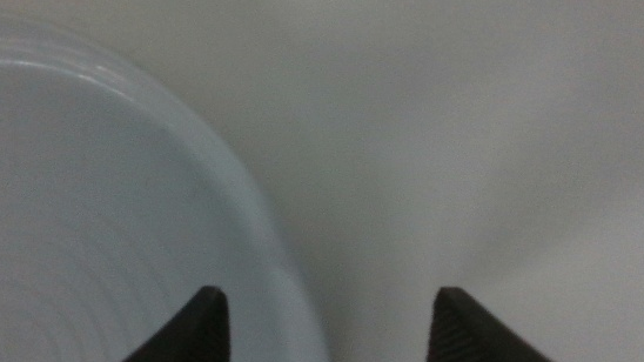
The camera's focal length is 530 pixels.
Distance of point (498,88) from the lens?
about 14.3 cm

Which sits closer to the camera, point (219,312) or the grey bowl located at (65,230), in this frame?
point (219,312)

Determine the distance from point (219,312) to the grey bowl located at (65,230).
about 8.0 cm

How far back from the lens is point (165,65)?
about 15.4 cm

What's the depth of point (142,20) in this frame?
about 15.4 cm

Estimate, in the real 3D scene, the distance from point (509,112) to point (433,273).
about 4.8 cm

